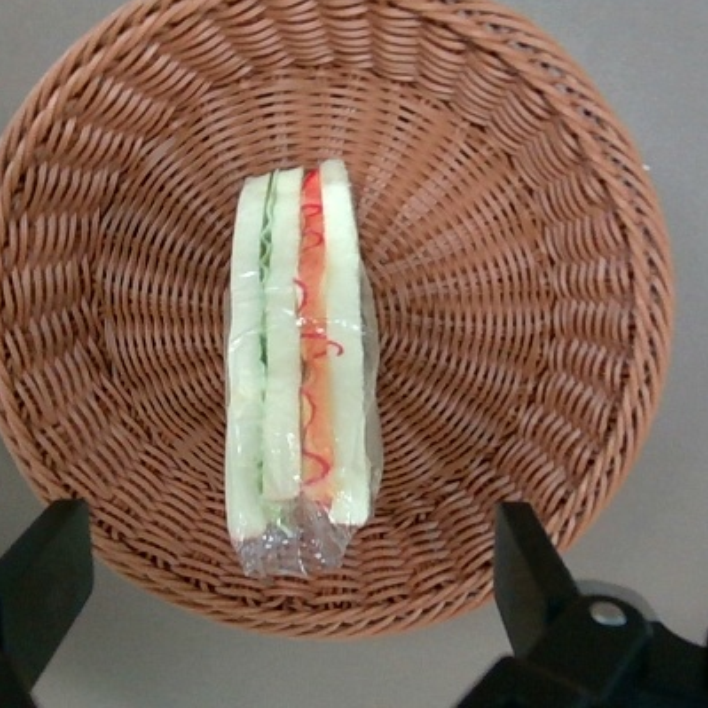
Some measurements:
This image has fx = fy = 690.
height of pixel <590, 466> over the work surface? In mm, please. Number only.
54
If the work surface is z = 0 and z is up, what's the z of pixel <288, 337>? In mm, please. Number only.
88
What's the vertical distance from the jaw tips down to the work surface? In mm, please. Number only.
179
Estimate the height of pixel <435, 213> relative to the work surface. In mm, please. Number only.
17
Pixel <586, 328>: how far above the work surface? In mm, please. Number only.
32
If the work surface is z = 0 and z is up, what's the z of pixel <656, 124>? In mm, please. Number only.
0
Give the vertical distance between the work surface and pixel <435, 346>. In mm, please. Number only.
18
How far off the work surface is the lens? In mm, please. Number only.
327
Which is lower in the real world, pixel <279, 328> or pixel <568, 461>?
pixel <568, 461>
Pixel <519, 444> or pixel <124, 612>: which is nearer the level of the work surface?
pixel <124, 612>
